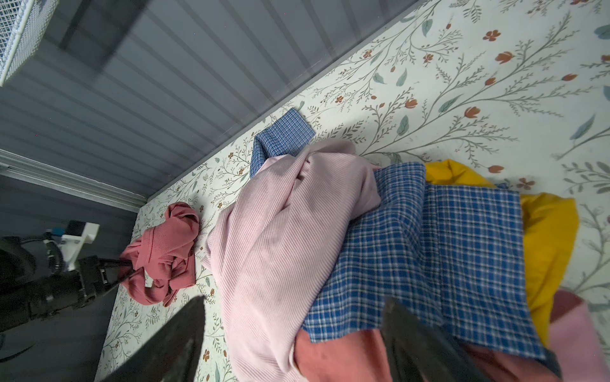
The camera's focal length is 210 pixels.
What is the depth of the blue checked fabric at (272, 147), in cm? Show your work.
Real span ≈ 13.7 cm
Edge pixels: (250, 164), (306, 122)
Apparent span = √((306 - 250)² + (164 - 122)²) = 70 px
Distance = focal length · real span / apparent span = 210 · 13.7 / 70 = 41.1 cm
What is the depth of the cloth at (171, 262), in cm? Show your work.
Real span ≈ 14.3 cm
Edge pixels: (143, 233), (193, 285)
Apparent span = √((193 - 143)² + (285 - 233)²) = 72 px
Distance = focal length · real span / apparent span = 210 · 14.3 / 72 = 41.7 cm
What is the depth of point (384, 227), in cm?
14.1
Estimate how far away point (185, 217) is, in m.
0.496
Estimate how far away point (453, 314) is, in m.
0.137
